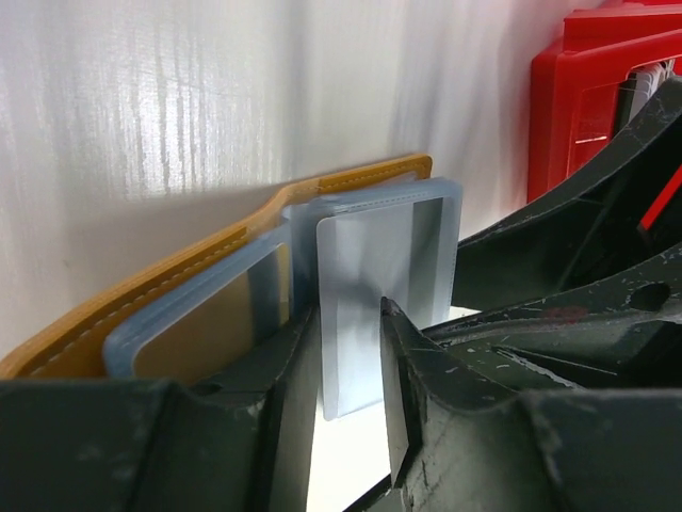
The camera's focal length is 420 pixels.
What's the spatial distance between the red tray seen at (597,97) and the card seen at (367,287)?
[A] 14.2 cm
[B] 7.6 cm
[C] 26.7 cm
A
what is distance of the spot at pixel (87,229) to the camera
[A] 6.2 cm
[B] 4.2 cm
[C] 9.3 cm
C
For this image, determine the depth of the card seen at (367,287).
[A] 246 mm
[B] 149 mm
B
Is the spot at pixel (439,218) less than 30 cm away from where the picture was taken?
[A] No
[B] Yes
B
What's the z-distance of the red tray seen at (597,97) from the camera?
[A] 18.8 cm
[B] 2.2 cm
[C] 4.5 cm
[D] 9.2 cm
A
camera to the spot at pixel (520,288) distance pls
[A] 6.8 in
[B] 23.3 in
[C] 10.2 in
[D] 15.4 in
A
